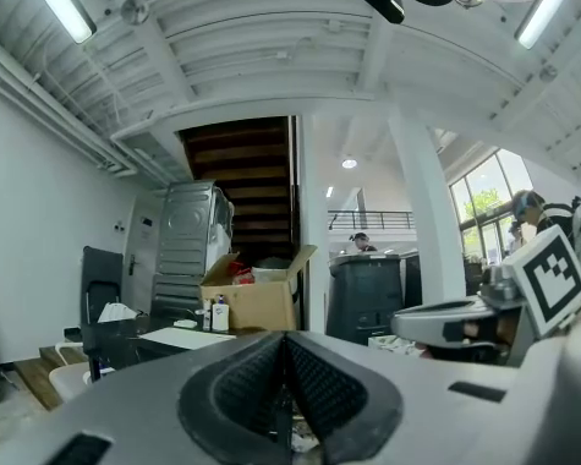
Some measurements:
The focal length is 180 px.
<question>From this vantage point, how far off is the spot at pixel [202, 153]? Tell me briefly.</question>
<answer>Close to 2.04 m.</answer>
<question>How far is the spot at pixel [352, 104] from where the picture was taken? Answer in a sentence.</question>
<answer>Its depth is about 1.44 m.</answer>
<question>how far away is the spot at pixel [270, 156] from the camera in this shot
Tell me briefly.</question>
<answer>Somewhere near 2.02 m.</answer>
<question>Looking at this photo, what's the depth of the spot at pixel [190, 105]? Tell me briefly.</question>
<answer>Roughly 1.38 m.</answer>
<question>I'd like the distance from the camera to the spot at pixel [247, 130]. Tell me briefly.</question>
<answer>1.83 m.</answer>
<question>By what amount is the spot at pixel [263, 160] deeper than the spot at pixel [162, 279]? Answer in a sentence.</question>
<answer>The gap is 0.84 m.</answer>
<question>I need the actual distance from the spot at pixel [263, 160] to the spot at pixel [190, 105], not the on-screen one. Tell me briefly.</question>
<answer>Somewhere around 0.99 m.</answer>
